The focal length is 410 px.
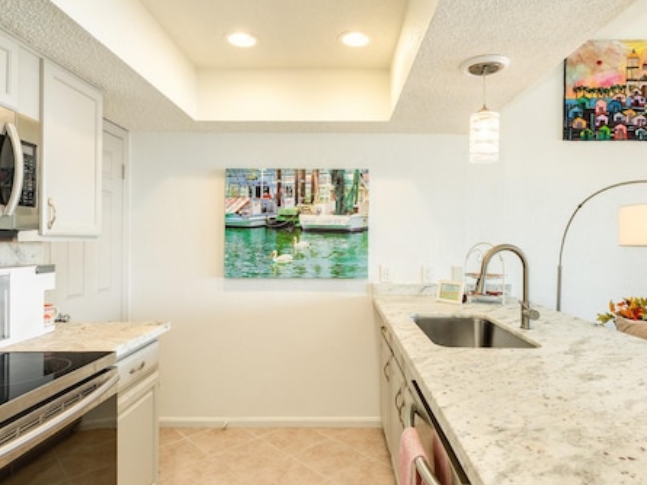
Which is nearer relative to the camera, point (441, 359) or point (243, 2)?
point (441, 359)

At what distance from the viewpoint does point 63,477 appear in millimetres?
1361

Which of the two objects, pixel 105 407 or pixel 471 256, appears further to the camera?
pixel 471 256

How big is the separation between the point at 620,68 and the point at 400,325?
8.17 ft

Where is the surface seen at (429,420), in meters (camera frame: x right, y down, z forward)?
(0.30, 0.50, 1.17)

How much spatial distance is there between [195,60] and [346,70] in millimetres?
955

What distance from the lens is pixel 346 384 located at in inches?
117

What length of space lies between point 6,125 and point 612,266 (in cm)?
347

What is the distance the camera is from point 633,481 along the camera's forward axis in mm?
635

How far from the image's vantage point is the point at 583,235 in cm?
283

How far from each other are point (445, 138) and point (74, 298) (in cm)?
261

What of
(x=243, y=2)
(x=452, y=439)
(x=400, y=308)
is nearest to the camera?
(x=452, y=439)

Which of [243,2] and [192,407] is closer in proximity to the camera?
[243,2]

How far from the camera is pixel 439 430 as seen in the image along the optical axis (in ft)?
3.58

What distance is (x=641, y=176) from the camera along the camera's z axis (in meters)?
2.78

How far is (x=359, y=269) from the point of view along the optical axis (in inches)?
115

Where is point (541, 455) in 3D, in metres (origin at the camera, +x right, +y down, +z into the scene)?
(0.39, 0.38, 0.72)

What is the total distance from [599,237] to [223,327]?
8.99 feet

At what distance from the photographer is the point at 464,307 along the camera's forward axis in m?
2.43

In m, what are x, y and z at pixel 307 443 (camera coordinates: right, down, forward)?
(-0.10, 1.31, 2.74)

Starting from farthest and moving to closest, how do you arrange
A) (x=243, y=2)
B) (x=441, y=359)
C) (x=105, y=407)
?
(x=243, y=2) → (x=105, y=407) → (x=441, y=359)

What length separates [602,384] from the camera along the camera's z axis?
1.09 metres

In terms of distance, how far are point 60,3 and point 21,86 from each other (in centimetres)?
42
